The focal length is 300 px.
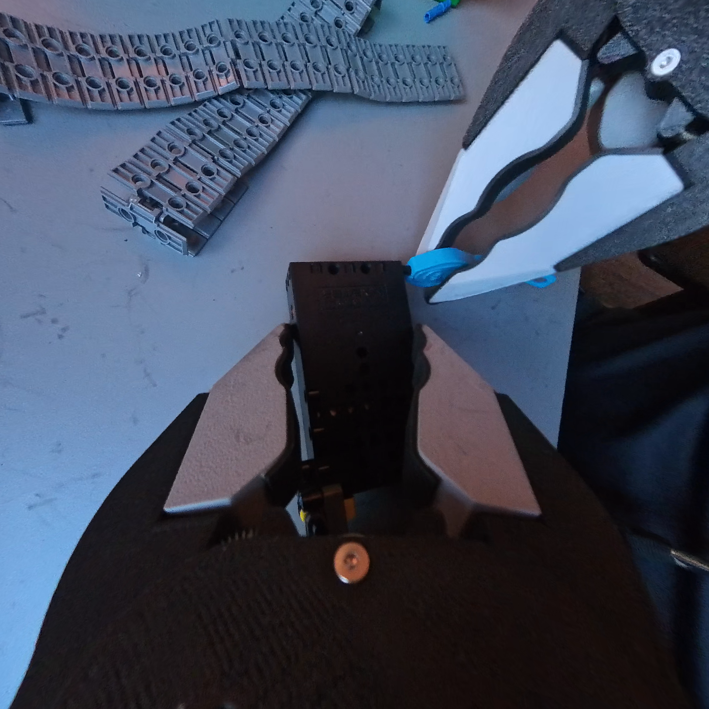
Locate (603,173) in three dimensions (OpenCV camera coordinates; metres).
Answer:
(0.087, -0.064, 0.104)

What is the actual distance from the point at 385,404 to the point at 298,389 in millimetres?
43

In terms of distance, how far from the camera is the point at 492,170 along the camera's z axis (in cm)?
12.7

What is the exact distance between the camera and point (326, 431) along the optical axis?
0.128 m

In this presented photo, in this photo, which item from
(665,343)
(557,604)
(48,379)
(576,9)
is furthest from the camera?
(665,343)

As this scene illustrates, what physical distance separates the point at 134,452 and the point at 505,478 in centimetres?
14.6

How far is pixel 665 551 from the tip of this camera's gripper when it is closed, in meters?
0.205

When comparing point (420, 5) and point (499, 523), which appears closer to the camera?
point (499, 523)

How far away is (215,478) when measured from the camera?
0.067m

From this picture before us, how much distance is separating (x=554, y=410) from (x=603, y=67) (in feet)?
0.554

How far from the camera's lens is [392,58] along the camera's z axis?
186 mm

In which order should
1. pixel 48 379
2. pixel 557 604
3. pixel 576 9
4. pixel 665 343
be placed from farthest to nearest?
pixel 665 343, pixel 48 379, pixel 576 9, pixel 557 604

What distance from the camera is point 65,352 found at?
128 millimetres

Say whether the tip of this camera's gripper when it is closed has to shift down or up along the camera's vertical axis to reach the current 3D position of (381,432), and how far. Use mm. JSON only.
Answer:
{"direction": "down", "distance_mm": 50}

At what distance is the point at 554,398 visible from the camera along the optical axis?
7.68 inches

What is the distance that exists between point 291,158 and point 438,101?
11.6 centimetres

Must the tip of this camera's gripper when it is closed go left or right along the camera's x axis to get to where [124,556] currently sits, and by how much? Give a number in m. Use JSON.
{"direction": "left", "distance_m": 0.041}

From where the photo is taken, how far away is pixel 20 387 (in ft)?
0.401

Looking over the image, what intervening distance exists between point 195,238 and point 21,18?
12.8cm

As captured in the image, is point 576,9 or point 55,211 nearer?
point 576,9

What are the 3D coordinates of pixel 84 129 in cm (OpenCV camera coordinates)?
(-12.8, -10.6, 14.1)

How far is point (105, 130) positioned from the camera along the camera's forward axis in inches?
5.65

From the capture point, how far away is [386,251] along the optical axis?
176 millimetres

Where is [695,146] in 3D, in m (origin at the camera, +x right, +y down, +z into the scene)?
(0.103, -0.063, 0.090)

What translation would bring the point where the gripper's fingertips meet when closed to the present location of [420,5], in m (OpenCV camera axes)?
(0.047, -0.229, 0.056)

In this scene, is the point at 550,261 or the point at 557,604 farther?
the point at 550,261

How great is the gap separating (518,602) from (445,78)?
269mm
